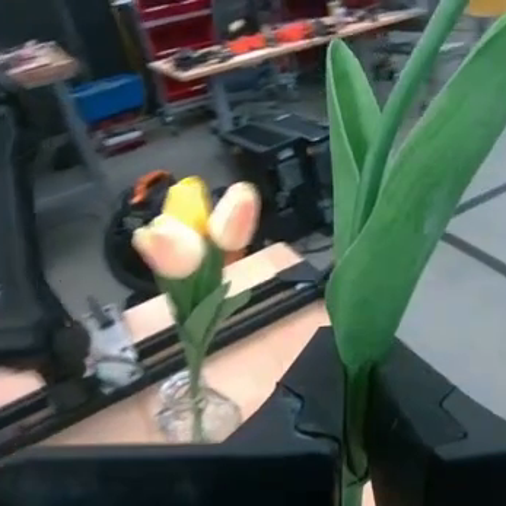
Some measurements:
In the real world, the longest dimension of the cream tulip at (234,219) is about 4.9 cm.
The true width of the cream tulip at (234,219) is 3.1 cm.
